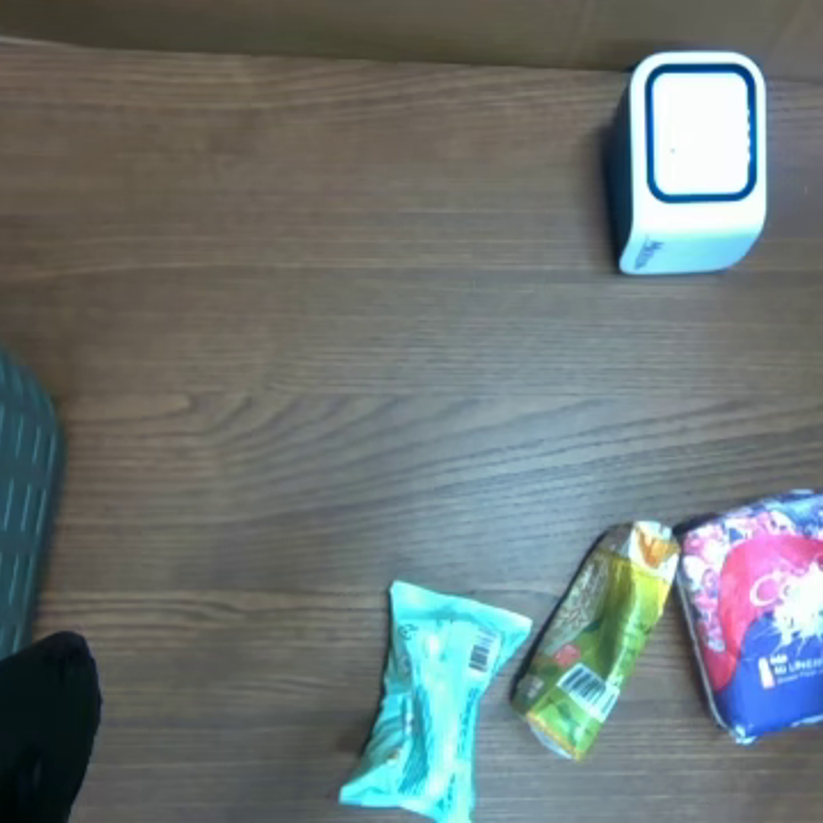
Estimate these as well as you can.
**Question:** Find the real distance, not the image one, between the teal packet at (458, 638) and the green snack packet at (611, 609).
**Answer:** roughly 90 millimetres

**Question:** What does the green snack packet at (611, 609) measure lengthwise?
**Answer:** It's 136 millimetres long.

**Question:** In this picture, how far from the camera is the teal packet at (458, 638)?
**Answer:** Its depth is about 431 millimetres.

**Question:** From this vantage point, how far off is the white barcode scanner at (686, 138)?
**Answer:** It's about 466 millimetres away.

